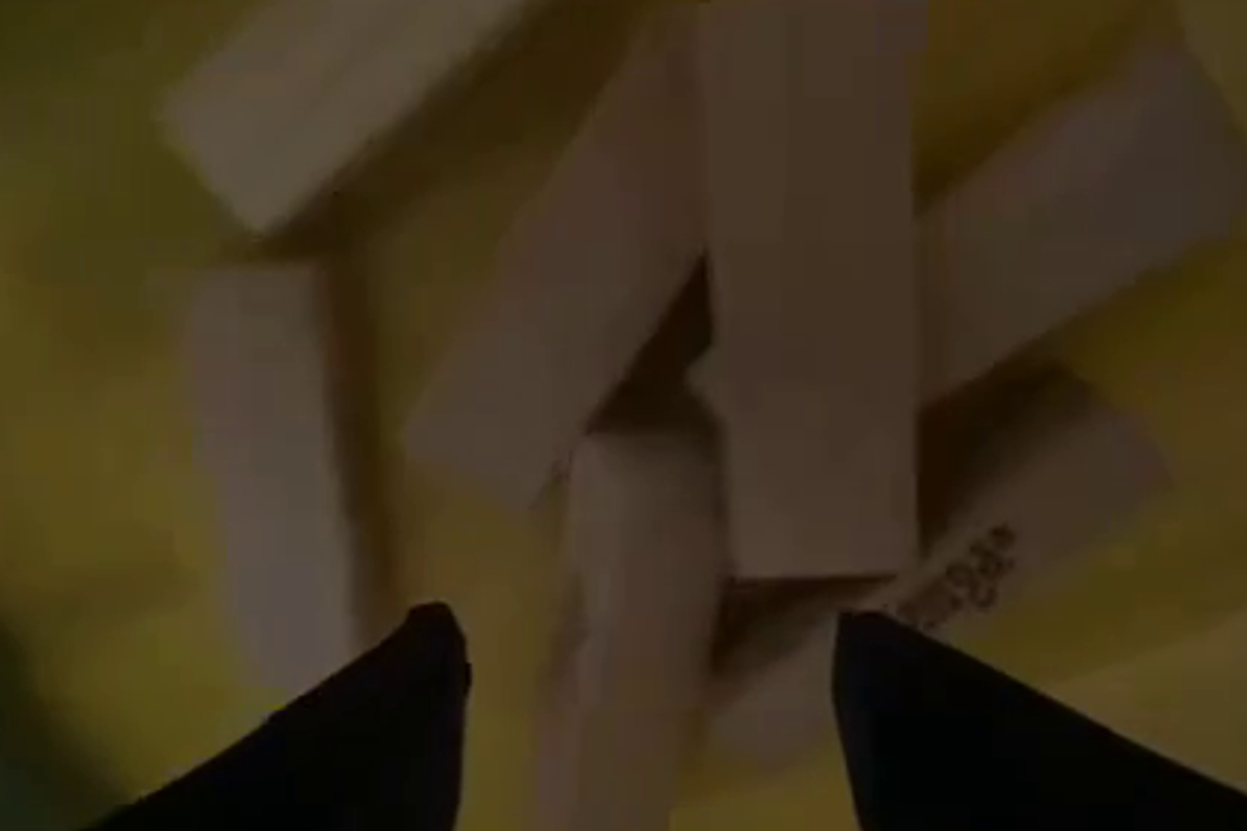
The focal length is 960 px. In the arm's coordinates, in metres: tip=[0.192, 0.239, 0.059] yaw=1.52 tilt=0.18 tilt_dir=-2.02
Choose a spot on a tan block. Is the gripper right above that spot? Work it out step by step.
Tan block: pixel (644, 531)
Going straight down, the gripper lands at: (682, 557)
Offset right in the image ≈ -0.005 m
Offset up in the image ≈ 0.005 m
Image right, in the arm's axes = (cos(yaw), sin(yaw)) = (cos(1.52), sin(1.52)) = (0.051, 0.999)
Image up, in the arm's axes = (-sin(yaw), cos(yaw)) = (-0.999, 0.051)
Move = offset right × image right + offset up × image up = -0.005 × (0.051, 0.999) + 0.005 × (-0.999, 0.051) = (-0.005, -0.005) m
New position = tip + move = (0.192, 0.239) + (-0.005, -0.005) = (0.187, 0.234) m
Length of the move = √((-0.005)² + (-0.005)²) = 0.007 m
Lined up (within 0.02 m)? 0.007 < 0.02, so yes
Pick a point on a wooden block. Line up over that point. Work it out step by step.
Wooden block: pixel (599, 254)
Going straight down, the gripper lands at: (682, 557)
Offset right in the image ≈ -0.013 m
Offset up in the image ≈ 0.044 m
Image right, in the arm's axes = (cos(yaw), sin(yaw)) = (cos(1.52), sin(1.52)) = (0.051, 0.999)
Image up, in the arm's axes = (-sin(yaw), cos(yaw)) = (-0.999, 0.051)
Move = offset right × image right + offset up × image up = -0.013 × (0.051, 0.999) + 0.044 × (-0.999, 0.051) = (-0.045, -0.011) m
New position = tip + move = (0.192, 0.239) + (-0.045, -0.011) = (0.147, 0.228) m
Length of the move = √((-0.045)² + (-0.011)²) = 0.046 m
Lined up before moving (within 0.02 m)? 0.046 ≥ 0.02, so no
